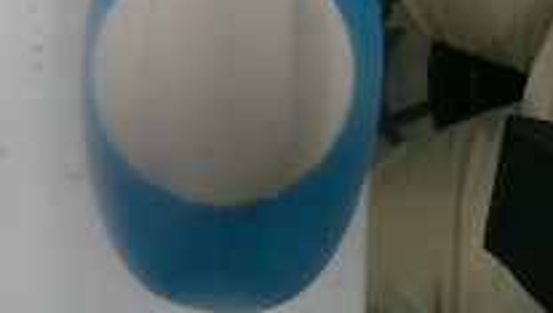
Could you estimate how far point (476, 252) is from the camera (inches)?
roughly 17.8 in

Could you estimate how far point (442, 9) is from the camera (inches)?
roughly 18.9 in

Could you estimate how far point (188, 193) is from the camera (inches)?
roughly 3.5 in

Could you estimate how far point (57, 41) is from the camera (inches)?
roughly 12.2 in

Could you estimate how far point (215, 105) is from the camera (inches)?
roughly 3.1 in

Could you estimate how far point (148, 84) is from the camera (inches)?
roughly 3.1 in

